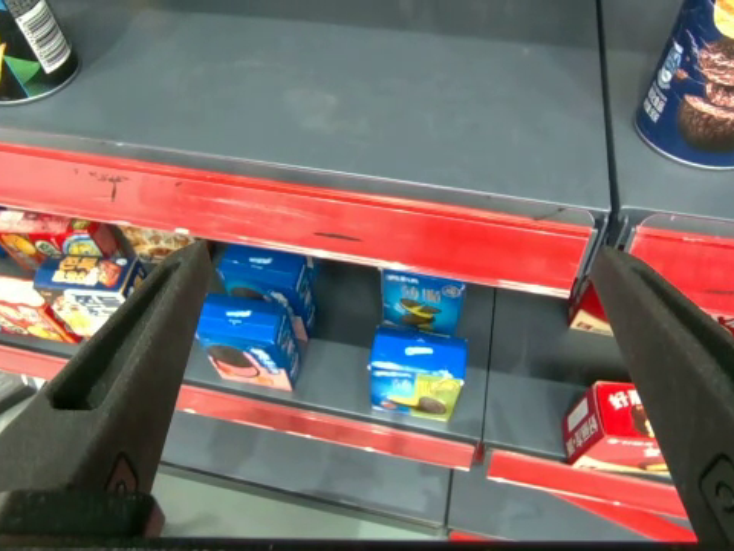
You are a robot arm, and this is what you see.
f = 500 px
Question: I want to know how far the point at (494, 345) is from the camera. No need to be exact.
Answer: 68 centimetres

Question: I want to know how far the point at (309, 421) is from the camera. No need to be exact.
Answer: 66 centimetres

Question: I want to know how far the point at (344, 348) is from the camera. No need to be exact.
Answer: 69 centimetres

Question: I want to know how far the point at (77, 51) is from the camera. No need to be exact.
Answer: 35 centimetres

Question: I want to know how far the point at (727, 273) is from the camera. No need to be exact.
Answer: 25 centimetres

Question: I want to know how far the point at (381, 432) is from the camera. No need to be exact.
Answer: 64 centimetres

